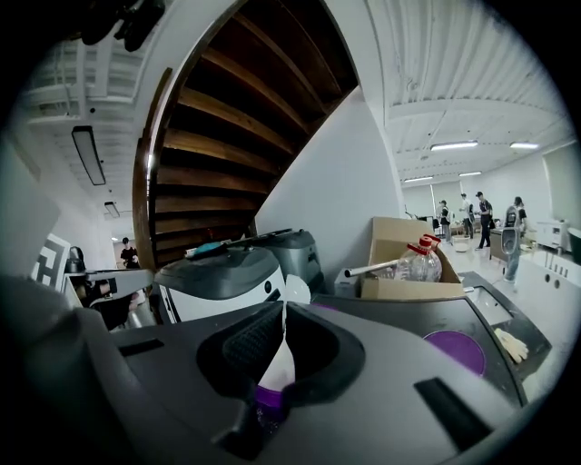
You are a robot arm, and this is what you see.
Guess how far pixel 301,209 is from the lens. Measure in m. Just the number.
1.512
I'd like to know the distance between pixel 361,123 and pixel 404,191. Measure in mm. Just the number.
4864
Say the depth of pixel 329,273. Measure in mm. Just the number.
1462
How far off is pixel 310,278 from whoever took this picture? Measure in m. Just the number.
1.068
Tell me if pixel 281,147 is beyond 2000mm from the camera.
No.
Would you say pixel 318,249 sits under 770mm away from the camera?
No.
